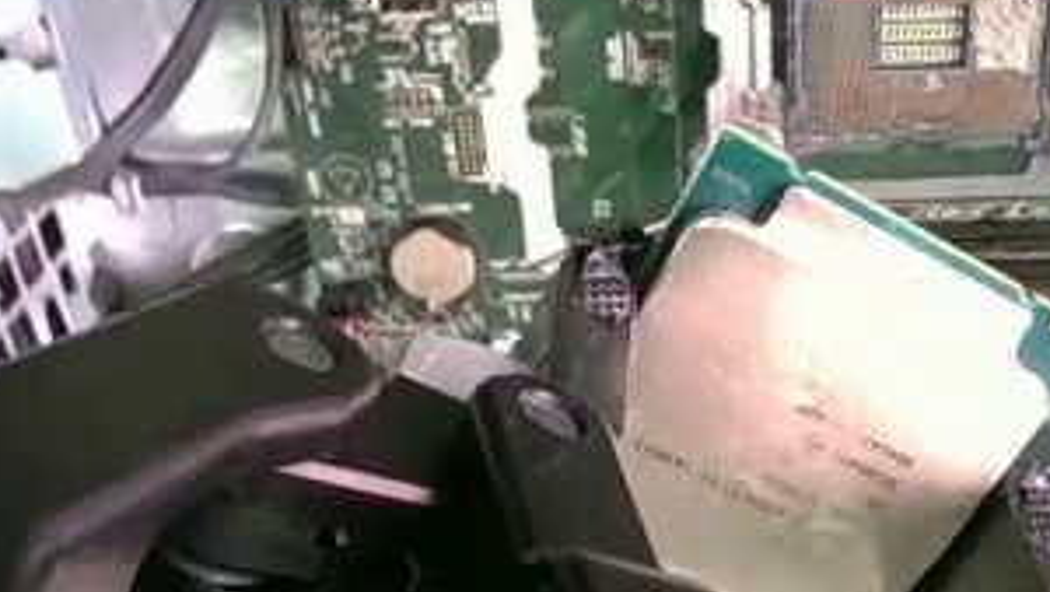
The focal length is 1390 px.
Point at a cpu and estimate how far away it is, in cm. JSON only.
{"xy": [848, 436], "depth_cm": 14.8}
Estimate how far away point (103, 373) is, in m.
0.093
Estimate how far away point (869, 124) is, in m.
0.309
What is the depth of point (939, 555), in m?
0.157
